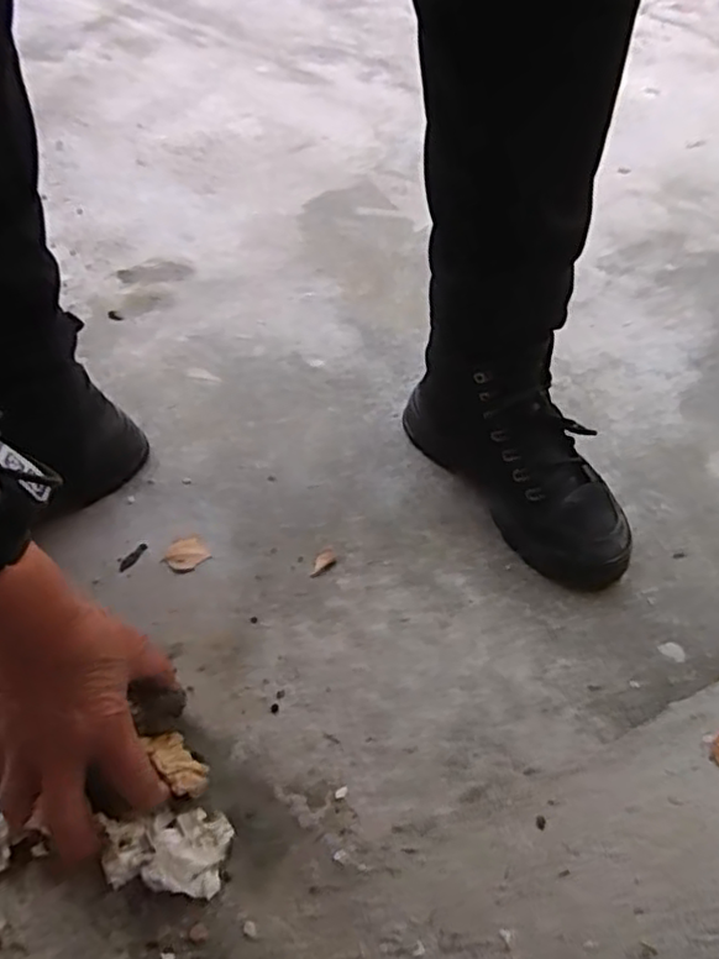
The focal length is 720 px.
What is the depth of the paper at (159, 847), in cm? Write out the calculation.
Edge pixels: (102, 851), (229, 851)
Physical size ≈ 7.6 cm
Size in pixels = 229 - 102 = 127 px
Depth = focal length × physical size / size in pixels = 720 × 7.6 / 127 = 43.1 cm
